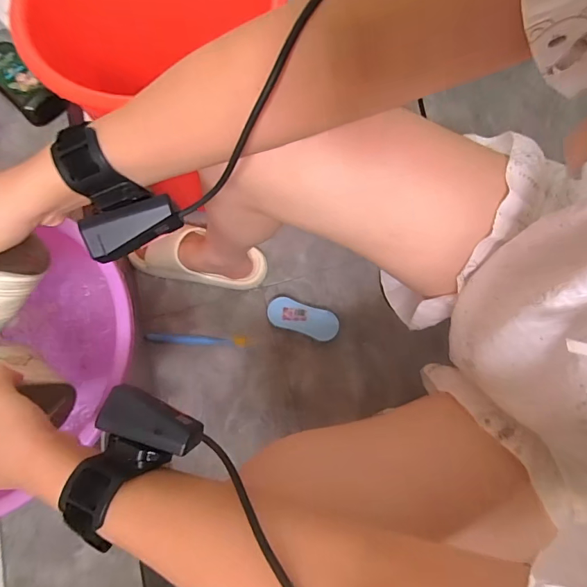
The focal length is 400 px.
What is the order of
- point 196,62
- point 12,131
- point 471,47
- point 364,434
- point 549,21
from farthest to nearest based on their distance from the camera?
point 12,131 → point 364,434 → point 196,62 → point 471,47 → point 549,21

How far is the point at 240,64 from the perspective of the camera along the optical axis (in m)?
0.244

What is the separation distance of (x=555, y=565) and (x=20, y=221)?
375 millimetres

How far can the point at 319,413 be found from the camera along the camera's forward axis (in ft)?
2.286

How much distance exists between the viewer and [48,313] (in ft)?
1.764

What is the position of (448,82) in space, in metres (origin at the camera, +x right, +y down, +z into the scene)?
(0.089, -0.121, 0.233)

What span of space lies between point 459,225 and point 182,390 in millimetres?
541

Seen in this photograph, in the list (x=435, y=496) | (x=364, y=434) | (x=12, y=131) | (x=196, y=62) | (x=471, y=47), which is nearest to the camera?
(x=471, y=47)

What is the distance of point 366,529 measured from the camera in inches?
9.59

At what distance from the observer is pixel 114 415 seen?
0.285m

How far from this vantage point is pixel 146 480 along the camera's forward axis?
264 millimetres

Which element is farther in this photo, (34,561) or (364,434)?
(34,561)

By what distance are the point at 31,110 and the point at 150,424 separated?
59.3 cm

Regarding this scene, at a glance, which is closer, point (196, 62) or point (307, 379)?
point (196, 62)

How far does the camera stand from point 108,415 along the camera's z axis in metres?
0.286

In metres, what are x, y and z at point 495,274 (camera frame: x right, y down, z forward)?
(0.175, -0.017, 0.350)

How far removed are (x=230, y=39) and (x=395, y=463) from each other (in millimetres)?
321

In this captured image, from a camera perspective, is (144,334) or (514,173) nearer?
(514,173)

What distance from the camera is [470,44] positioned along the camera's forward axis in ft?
0.710

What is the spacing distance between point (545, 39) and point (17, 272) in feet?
1.326

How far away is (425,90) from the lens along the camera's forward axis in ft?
0.784

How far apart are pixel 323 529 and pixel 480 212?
28.5 cm

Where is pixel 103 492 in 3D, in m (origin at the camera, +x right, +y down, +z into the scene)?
(-0.118, 0.123, 0.249)
